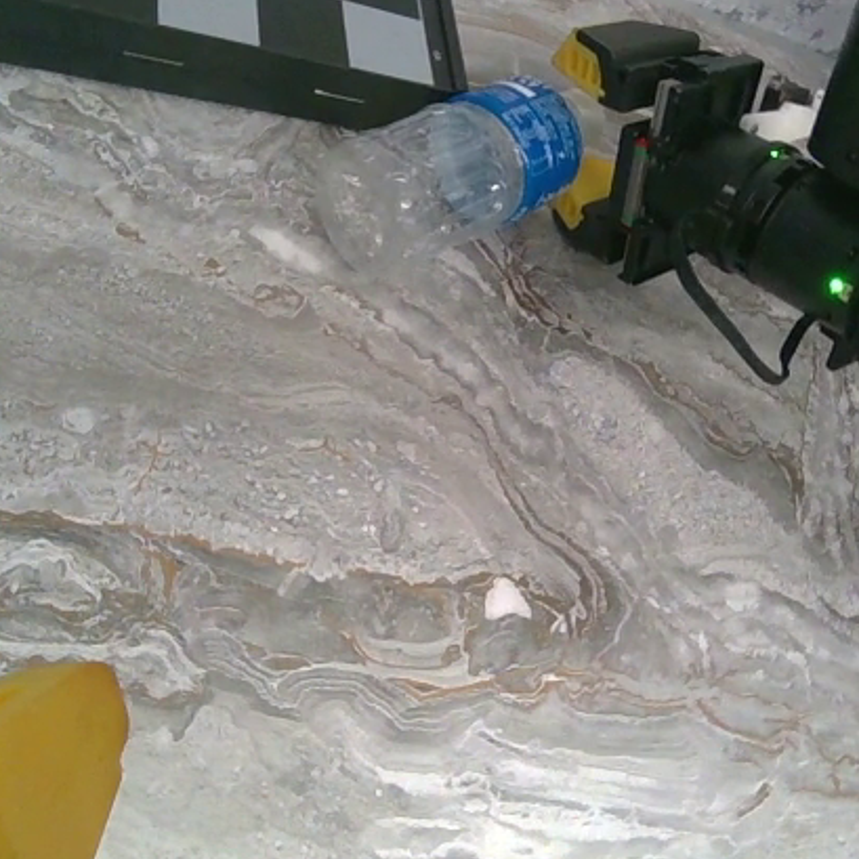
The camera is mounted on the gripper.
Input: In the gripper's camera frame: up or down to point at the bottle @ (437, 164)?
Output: Up.
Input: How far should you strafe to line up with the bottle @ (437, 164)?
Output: Left: 3.9cm.
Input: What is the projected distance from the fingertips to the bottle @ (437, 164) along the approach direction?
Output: 28.1cm.
